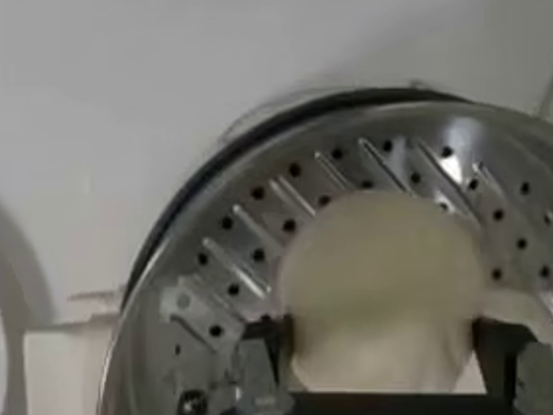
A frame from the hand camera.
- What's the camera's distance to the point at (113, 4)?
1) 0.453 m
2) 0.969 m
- 1) 0.453 m
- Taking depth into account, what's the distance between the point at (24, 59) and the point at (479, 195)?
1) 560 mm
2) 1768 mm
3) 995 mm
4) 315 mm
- 4) 315 mm
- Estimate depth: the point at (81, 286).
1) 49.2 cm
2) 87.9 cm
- 1) 49.2 cm
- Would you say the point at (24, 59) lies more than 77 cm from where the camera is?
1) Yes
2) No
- 2) No
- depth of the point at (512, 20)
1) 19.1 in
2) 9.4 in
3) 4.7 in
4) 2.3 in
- 1) 19.1 in
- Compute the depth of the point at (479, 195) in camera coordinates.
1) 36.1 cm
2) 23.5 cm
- 1) 36.1 cm
